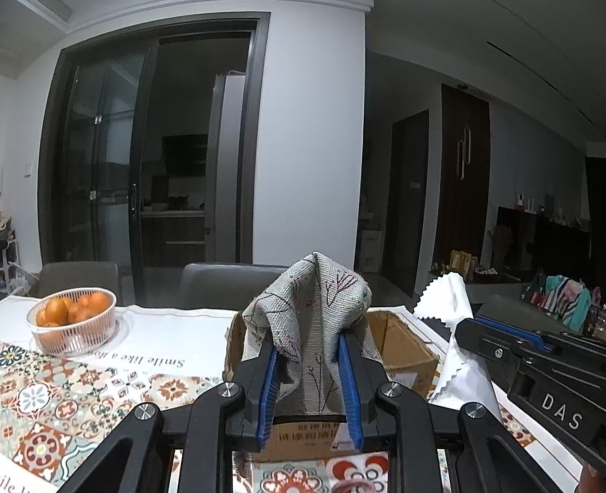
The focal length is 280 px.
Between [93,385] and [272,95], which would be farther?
[272,95]

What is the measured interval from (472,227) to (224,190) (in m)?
2.379

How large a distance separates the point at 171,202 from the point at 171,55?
2223mm

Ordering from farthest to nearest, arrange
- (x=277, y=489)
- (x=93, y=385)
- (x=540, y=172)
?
(x=540, y=172) > (x=93, y=385) > (x=277, y=489)

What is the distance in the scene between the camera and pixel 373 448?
0.199 feet

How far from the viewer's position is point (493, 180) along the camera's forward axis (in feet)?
8.044

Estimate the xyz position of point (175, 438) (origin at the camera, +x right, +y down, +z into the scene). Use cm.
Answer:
(-3.7, 5.4, 6.0)

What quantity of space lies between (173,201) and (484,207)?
3.781 meters

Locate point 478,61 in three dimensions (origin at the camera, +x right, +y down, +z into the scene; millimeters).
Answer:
(1746, -1923, 1956)

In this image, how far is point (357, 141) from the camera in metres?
1.491

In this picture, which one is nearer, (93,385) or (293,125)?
(93,385)

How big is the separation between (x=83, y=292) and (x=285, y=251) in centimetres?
109.5

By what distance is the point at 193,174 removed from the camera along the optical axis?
3.453 m

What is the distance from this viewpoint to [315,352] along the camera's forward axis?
111 mm

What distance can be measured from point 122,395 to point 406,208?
10.786 feet

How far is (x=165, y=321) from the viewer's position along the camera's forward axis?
2.060ft

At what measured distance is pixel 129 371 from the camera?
0.412m

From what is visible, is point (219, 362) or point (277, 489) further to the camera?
point (219, 362)

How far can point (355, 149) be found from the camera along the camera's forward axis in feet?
4.924

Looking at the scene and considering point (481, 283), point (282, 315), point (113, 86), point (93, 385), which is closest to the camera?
point (282, 315)

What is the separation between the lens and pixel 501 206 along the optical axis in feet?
7.871

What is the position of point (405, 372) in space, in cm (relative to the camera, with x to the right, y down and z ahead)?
(10.8, 13.1, 25.9)

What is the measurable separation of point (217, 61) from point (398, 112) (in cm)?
233.6
